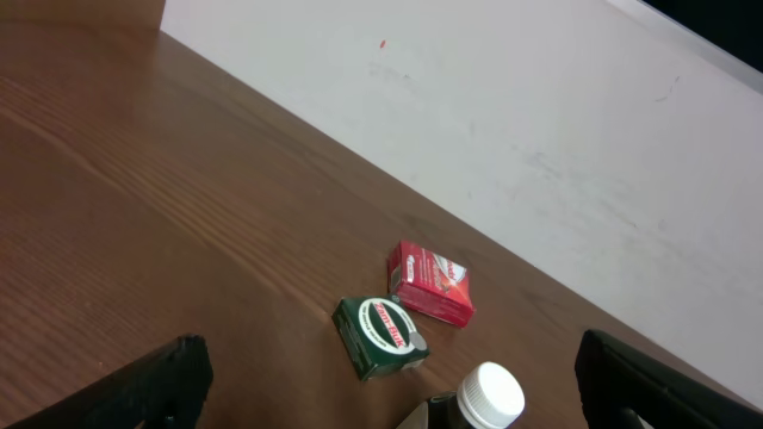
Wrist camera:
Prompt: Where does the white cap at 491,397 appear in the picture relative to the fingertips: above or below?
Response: Below

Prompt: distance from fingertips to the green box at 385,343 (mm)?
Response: 217mm

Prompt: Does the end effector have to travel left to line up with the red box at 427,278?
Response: No

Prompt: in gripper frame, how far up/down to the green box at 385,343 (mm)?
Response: 151mm down

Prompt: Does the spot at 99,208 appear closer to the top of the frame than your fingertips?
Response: Yes

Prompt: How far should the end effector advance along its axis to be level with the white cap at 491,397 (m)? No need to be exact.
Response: 0.06m

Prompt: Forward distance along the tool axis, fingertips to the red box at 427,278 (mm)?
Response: 247mm

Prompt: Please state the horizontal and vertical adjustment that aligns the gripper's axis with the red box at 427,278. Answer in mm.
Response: 41mm to the right, then 154mm down

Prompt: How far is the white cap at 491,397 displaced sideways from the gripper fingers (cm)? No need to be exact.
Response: 5cm to the right

